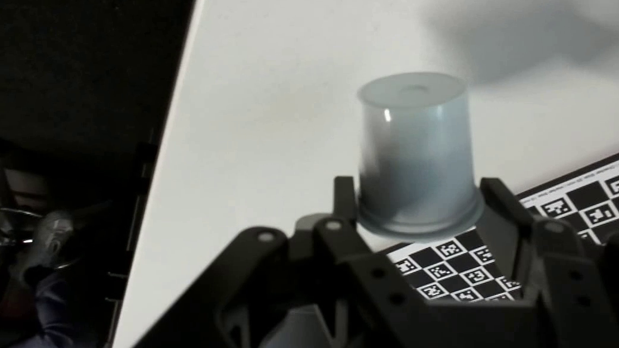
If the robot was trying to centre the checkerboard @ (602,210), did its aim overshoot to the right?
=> No.
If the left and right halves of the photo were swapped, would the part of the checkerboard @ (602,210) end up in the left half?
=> Yes.
